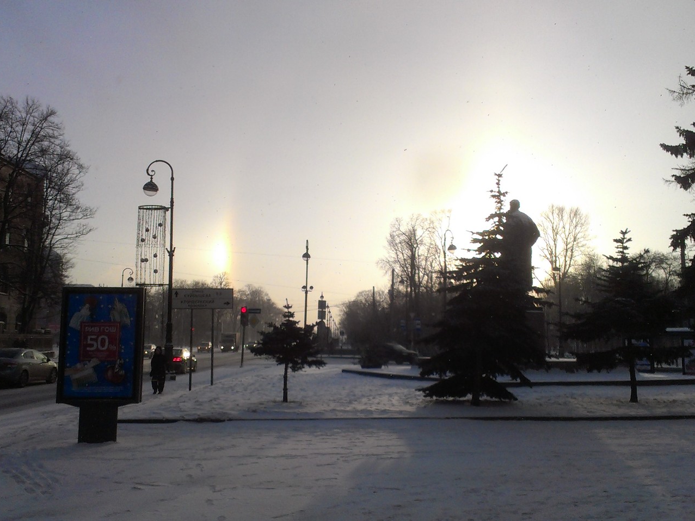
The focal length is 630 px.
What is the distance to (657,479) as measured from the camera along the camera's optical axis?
28.0 feet

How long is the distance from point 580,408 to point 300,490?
40.3 ft

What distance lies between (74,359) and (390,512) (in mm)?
6975

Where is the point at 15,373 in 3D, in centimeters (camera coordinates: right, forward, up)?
(-1279, 2429, -438)

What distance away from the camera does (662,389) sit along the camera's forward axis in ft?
78.3

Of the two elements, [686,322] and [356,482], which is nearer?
[356,482]

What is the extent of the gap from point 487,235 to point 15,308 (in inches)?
2183

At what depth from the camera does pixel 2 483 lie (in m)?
8.05

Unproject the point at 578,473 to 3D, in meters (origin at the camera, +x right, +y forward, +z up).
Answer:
(3.32, 8.98, -3.05)

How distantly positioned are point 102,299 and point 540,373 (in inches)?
862

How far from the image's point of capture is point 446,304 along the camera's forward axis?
1919 cm

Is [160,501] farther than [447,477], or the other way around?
[447,477]

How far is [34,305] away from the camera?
169 ft

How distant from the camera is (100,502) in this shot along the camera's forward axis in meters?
7.20

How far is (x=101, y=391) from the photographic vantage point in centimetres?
1117

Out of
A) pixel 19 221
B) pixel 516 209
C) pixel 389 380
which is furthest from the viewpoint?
pixel 19 221

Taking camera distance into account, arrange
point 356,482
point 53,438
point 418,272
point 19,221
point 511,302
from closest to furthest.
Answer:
point 356,482
point 53,438
point 511,302
point 19,221
point 418,272

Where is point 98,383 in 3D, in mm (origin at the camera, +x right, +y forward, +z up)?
(-4430, 11221, -2187)

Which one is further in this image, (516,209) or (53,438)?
(516,209)

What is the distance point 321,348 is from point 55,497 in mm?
15133

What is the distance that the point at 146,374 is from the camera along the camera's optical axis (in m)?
36.0

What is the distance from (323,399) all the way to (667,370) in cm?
2304

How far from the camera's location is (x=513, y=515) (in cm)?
677
